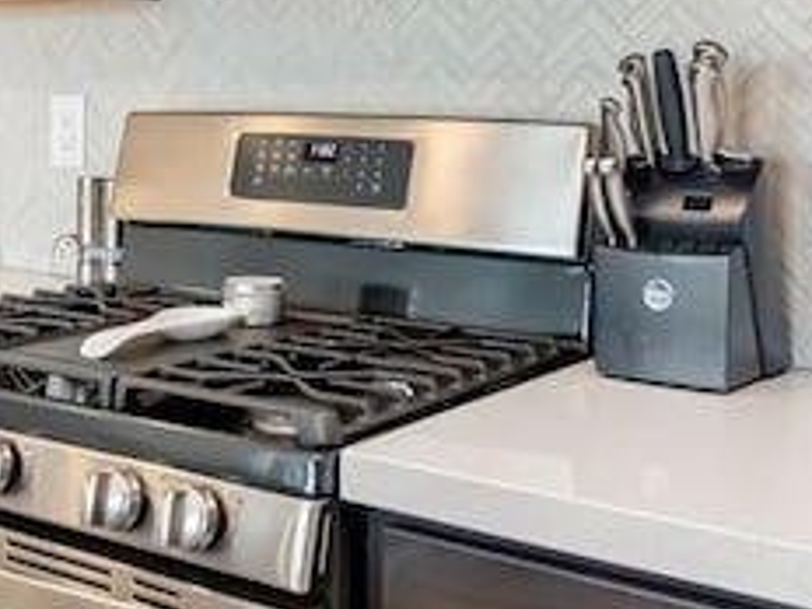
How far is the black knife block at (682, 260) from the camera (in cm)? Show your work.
Edges: (696, 161), (696, 391)
Physical span ≈ 25.2 cm
Apparent span = 391 - 161 = 230 px
Focal length ≈ 1310 px
Distance = focal length * physical span / apparent span = 1310 * 25.2 / 230 = 143.5 cm
